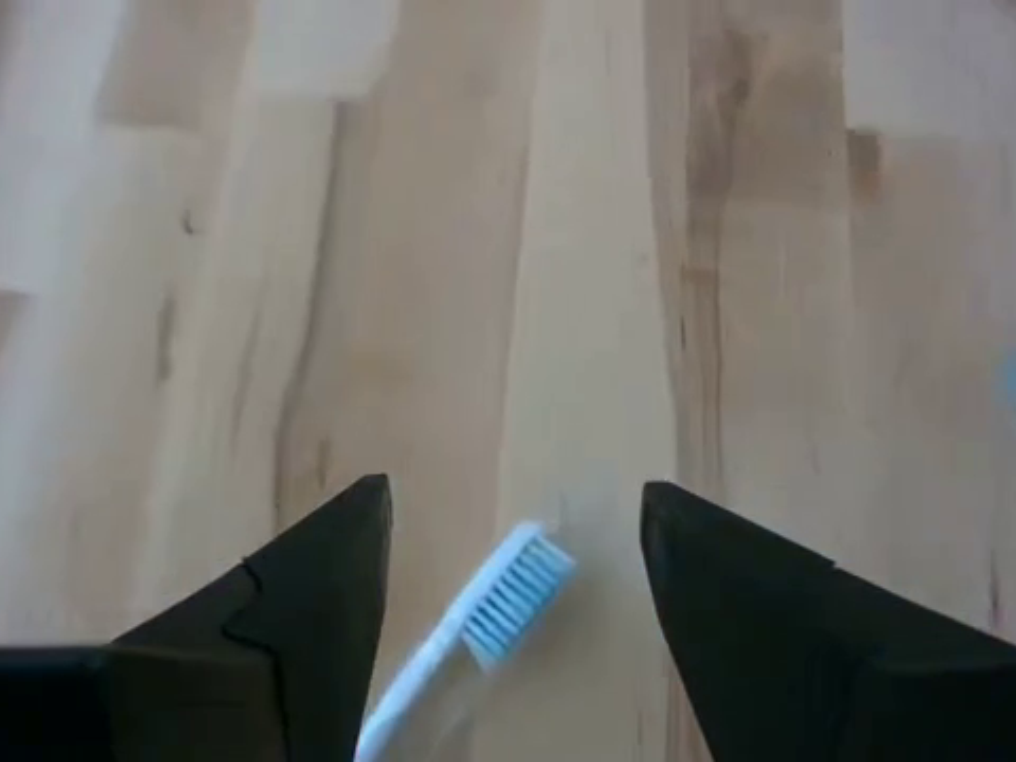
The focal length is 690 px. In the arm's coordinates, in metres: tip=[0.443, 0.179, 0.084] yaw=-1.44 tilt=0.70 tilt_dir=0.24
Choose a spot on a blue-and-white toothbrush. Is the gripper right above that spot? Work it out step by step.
Blue-and-white toothbrush: pixel (498, 606)
Spot straight below the gripper: (518, 543)
Offset right in the picture: about -0.005 m
Offset up in the picture: about -0.014 m
Picture right, in the arm's axes = (cos(yaw), sin(yaw)) = (cos(-1.44), sin(-1.44)) = (0.130, -0.991)
Picture up, in the arm's axes = (-sin(yaw), cos(yaw)) = (0.991, 0.130)
Move = offset right * picture right + offset up * picture up = -0.005 * (0.130, -0.991) + (-0.014) * (0.991, 0.130) = (-0.015, 0.003) m
Goal = tip + move = (0.443, 0.179) + (-0.015, 0.003) = (0.428, 0.182) m
Length of the move = sqrt((-0.015)^2 + 0.003^2) = 0.015 m
Lined up (within 0.02 m)? 0.015 < 0.02, so yes
